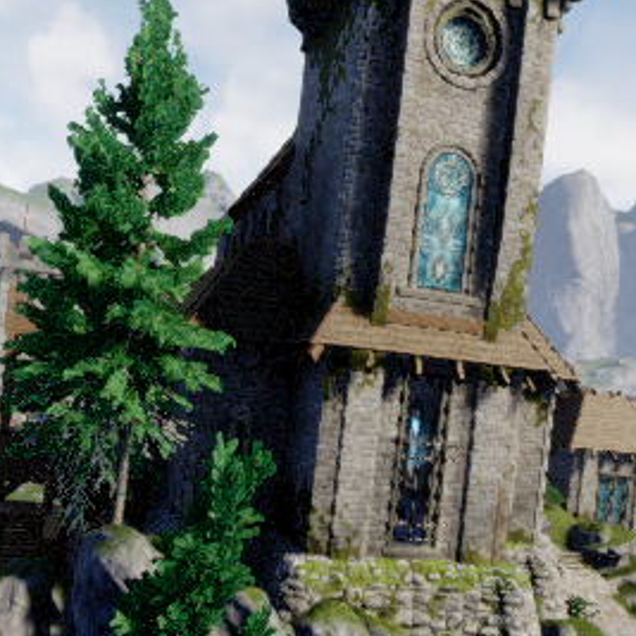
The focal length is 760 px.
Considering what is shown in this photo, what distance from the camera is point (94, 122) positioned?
17.5 m

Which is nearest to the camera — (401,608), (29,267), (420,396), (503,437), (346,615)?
(346,615)

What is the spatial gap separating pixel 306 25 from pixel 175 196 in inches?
447

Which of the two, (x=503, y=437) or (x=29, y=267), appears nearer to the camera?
(x=503, y=437)

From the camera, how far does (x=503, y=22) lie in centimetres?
2202

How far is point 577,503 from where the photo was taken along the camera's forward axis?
4271 centimetres

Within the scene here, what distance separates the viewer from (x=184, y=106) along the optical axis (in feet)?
59.9

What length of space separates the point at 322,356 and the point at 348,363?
2.55 ft

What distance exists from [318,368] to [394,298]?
277 centimetres

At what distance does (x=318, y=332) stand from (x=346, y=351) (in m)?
1.10

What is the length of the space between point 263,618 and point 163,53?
13862 millimetres

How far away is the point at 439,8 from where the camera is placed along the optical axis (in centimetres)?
2147

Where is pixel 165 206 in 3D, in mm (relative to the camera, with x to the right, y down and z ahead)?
(-3469, -2445, 17738)

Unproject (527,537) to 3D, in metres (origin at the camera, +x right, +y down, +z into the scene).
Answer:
(7.04, 7.44, 24.94)

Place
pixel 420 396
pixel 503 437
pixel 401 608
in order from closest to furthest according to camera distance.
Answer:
1. pixel 401 608
2. pixel 503 437
3. pixel 420 396

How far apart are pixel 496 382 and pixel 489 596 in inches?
235

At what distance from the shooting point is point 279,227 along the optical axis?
1068 inches

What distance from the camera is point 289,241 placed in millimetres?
25597

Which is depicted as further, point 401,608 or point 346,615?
point 401,608

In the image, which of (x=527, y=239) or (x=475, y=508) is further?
(x=527, y=239)

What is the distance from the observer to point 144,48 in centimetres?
1830

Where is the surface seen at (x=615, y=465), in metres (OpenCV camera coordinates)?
(17.34, 8.76, 43.75)

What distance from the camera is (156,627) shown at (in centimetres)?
777
